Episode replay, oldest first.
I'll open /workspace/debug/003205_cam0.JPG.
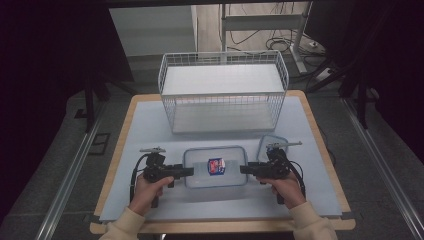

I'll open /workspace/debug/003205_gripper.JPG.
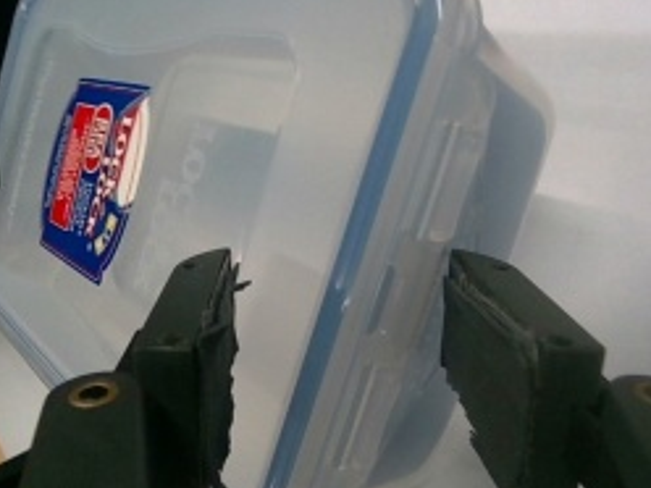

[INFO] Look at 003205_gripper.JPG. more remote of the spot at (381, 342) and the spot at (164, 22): The spot at (164, 22).
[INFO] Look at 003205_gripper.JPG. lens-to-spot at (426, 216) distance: 9cm.
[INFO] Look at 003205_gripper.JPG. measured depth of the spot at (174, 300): 8cm.
